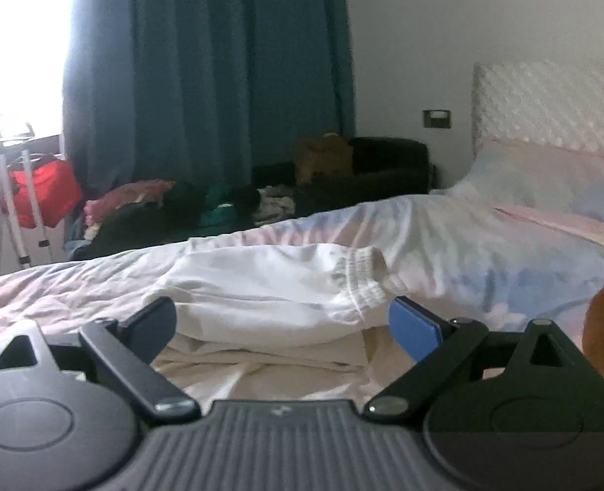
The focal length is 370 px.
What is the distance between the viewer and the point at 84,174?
1435 mm

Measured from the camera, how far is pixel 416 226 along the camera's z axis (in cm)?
82.1

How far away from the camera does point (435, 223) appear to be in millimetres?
821

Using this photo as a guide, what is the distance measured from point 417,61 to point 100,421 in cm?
173.0

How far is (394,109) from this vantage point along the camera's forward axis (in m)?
1.678

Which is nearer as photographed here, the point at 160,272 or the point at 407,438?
the point at 407,438

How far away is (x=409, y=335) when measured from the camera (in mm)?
112

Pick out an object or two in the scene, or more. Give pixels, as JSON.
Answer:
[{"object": "elastic waistband", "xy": [358, 283]}]

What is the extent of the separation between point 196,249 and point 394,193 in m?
0.901

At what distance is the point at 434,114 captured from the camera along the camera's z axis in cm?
145.8

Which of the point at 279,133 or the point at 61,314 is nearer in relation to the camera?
the point at 61,314

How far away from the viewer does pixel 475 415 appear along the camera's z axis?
0.053 m

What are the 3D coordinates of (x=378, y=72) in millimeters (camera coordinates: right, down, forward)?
(401, -881, 1701)

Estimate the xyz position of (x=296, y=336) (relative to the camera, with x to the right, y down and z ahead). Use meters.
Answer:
(-0.006, 0.110, 0.428)

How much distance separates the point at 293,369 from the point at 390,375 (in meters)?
0.117

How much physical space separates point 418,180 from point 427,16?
73.8 cm

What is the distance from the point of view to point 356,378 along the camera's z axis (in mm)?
411

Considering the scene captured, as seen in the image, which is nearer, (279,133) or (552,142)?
(552,142)
